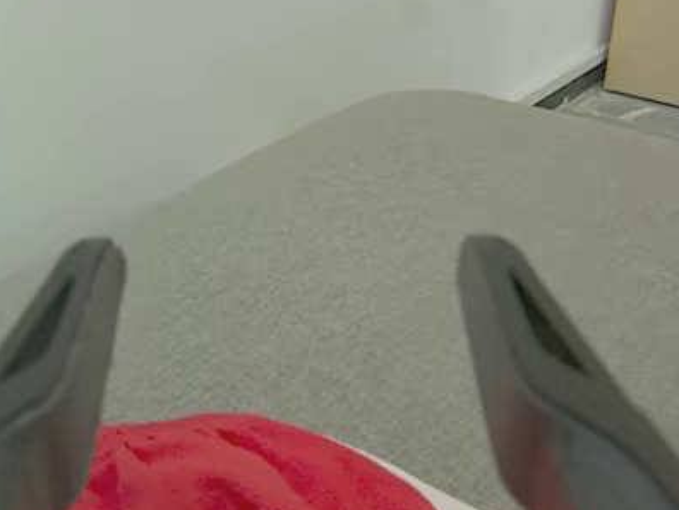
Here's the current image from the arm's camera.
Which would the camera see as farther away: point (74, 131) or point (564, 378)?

point (74, 131)

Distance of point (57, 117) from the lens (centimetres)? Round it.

roughly 64 centimeters

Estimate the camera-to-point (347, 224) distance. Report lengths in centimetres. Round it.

roughly 42 centimeters

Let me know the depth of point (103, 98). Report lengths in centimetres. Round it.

roughly 67 centimeters

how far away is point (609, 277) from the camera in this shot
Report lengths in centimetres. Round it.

roughly 38 centimeters

